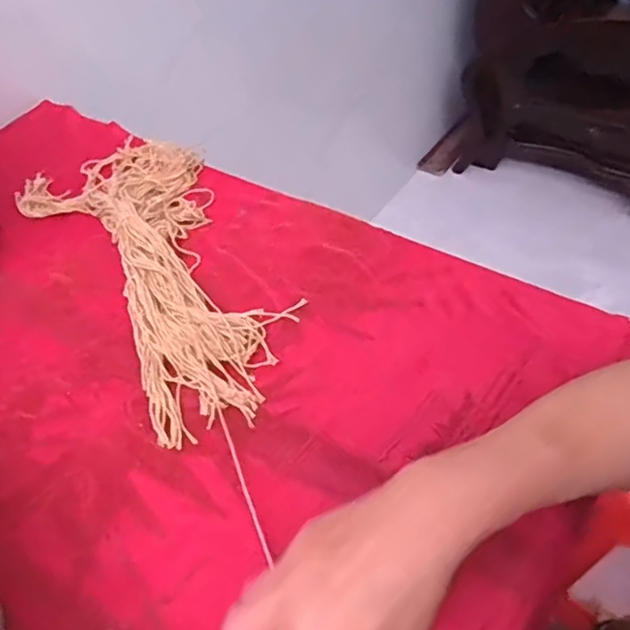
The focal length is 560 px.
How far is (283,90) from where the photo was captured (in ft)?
6.872

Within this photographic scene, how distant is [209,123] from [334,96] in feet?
1.674

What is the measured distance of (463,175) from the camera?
1.941 metres

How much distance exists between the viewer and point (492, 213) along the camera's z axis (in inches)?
76.24

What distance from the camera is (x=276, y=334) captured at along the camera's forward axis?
48.6cm

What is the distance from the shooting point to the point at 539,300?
0.483 metres

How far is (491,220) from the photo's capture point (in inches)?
76.79

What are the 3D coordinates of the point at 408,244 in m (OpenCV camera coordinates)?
(0.092, -0.068, 0.552)

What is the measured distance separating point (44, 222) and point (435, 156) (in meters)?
1.559

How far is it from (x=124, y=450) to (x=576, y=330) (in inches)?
14.57

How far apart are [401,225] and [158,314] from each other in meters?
1.709

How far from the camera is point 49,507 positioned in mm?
401

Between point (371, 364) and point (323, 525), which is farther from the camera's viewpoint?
point (371, 364)

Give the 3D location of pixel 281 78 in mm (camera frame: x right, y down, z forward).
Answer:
(-119, -845, 2071)

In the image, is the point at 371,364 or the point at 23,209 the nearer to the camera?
the point at 371,364

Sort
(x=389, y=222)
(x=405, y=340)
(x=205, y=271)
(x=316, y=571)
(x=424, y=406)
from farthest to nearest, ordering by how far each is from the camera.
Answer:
(x=389, y=222), (x=205, y=271), (x=405, y=340), (x=424, y=406), (x=316, y=571)

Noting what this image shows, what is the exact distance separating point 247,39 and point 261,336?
182.2 cm

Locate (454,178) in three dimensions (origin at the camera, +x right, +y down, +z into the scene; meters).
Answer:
(0.485, -0.469, 1.960)

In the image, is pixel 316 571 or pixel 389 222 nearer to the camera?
pixel 316 571

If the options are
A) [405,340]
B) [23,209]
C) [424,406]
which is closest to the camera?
[424,406]

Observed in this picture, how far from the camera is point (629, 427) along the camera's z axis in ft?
0.962

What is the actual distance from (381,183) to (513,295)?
1671 mm

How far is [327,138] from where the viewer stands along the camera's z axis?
2122 millimetres
